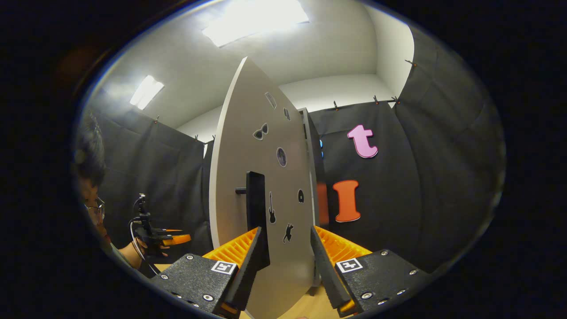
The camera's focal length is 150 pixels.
### Depth of the point at (307,71) from the viewer? Answer in m.
Close to 1.87 meters.

### Identify the one closer to the camera: the point at (384,167) or the point at (200,104).
The nearer one is the point at (384,167).

### Give the depth of the point at (365,198) relative to the camera. Answer in m.
0.79 meters or so.

### How much greater is the camera distance to the point at (350,76) than to the point at (395,104)? Answer in m.
About 0.98 meters.

### What distance separates the point at (367,67) from the camera? Answer in m.
I'd say 1.59 meters.

### how far away is the point at (365,198) from the point at (307,71)
Answer in m.
2.27 meters or so.

